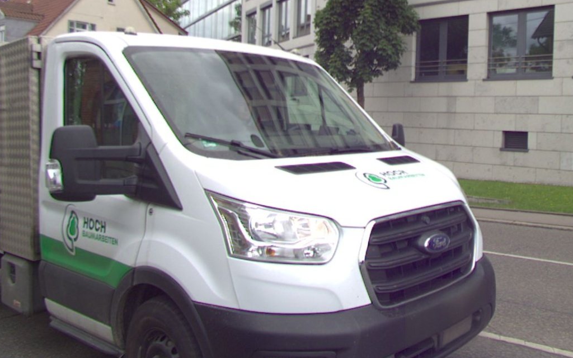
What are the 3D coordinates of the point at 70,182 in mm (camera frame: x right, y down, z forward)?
(-1620, 5, 4482)

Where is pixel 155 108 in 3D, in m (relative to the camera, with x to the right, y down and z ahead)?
(-1.14, -0.62, 5.05)

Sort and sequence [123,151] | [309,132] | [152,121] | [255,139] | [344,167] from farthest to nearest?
1. [152,121]
2. [309,132]
3. [255,139]
4. [344,167]
5. [123,151]

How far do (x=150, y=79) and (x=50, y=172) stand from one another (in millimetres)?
1030

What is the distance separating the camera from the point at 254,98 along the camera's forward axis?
15.7 feet

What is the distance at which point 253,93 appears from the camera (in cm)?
484

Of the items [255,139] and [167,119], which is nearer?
[255,139]

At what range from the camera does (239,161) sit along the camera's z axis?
3622 millimetres

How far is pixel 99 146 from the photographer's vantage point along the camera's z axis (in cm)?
354

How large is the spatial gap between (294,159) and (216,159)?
595 mm

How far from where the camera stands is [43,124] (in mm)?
3885

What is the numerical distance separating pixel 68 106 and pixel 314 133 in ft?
6.57

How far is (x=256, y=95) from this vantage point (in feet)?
15.9

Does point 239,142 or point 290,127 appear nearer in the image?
point 239,142

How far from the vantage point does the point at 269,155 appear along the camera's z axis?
3882 millimetres

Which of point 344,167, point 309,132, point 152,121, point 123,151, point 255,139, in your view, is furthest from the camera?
point 152,121

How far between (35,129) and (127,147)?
0.78 m

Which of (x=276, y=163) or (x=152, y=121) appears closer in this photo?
(x=276, y=163)

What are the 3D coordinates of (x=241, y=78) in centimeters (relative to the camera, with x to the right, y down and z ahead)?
(-40, -88, 499)

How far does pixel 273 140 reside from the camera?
4.60m

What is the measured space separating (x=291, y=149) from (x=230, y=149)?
0.53m

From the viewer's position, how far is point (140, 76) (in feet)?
14.3

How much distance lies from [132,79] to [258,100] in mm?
1011
